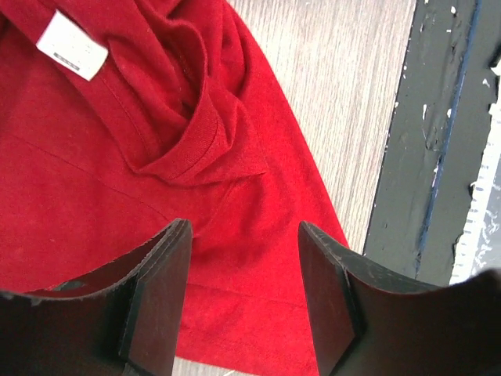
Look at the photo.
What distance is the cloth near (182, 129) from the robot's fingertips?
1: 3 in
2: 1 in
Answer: 1: 3 in
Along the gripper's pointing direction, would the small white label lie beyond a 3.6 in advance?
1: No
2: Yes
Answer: 1: No
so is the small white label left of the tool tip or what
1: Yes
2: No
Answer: 1: Yes
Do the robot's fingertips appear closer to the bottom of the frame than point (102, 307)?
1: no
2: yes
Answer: 1: no
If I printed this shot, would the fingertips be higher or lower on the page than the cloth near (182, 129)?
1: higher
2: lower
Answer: 2: lower
